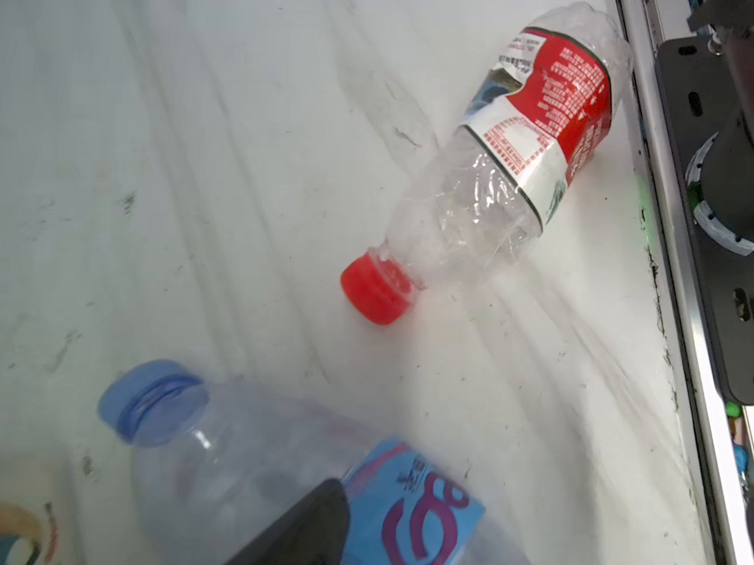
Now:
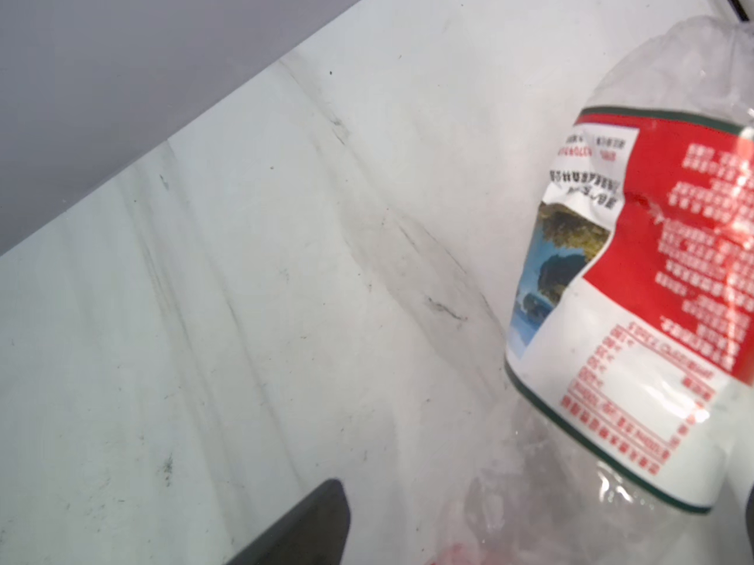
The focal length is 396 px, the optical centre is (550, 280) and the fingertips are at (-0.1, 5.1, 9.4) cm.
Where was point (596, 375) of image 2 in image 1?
[501, 128]
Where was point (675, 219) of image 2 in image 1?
[551, 77]
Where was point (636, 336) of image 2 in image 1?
[523, 121]
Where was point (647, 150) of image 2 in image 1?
[547, 47]
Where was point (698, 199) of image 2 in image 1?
[561, 69]
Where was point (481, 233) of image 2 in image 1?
[442, 98]
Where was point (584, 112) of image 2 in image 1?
[524, 29]
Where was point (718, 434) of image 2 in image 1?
[546, 167]
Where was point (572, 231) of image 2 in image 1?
[505, 80]
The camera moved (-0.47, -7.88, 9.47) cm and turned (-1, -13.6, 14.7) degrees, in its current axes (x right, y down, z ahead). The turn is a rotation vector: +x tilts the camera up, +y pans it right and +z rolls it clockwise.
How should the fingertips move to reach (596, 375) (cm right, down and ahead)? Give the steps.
Match in image 1: (501, 128)
Lens distortion: small, but non-square pixels can throw off triangulation
Depth by eye ≈ 7.9 cm
Right of the camera = (x - centre x) * depth / focal length = (596 - 550) * 7.9 / 396 = 0.9 cm
Down from the camera = (y - centre y) * depth / focal length = (375 - 280) * 7.9 / 396 = 1.9 cm
Offset = (right, down, depth) - fingertips = (0.9, 1.9, 7.9) - (-0.1, 5.1, 9.4) = (1.0, -3.2, -1.5) cm
Would the fingertips close on that exact spot? no
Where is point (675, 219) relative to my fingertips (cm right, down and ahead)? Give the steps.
Match in image 1: (551, 77)
Lens distortion: small, but non-square pixels can throw off triangulation
Depth by eye ≈ 7.7 cm
Right of the camera = (x - centre x) * depth / focal length = (675 - 550) * 7.7 / 396 = 2.4 cm
Down from the camera = (y - centre y) * depth / focal length = (219 - 280) * 7.7 / 396 = -1.2 cm
Offset = (right, down, depth) - fingertips = (2.4, -1.2, 7.7) - (-0.1, 5.1, 9.4) = (2.5, -6.3, -1.7) cm
Would the fingertips close on that exact spot? no
